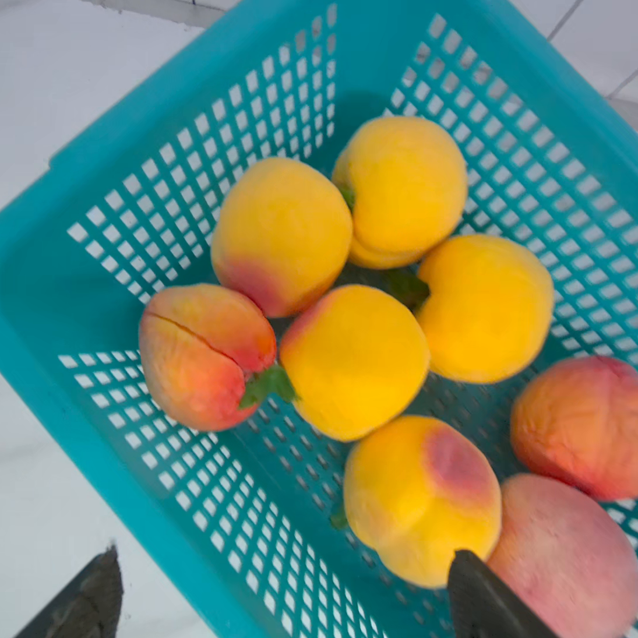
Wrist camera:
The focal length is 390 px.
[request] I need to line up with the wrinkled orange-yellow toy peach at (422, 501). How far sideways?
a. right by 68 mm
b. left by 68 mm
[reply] a
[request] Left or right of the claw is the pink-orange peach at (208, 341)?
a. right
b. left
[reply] b
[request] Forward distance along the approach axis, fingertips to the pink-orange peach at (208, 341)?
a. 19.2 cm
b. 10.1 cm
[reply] b
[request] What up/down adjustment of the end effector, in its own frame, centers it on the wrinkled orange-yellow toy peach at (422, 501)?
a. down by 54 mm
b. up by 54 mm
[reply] a
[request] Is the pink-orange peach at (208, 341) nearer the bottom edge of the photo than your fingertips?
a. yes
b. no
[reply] b
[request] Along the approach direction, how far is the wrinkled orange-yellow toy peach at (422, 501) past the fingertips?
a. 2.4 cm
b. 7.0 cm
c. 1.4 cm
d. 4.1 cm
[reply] b
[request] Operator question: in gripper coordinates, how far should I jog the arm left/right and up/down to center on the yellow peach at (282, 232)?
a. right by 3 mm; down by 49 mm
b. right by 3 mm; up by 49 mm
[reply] b
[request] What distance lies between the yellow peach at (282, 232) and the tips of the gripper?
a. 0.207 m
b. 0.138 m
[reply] b
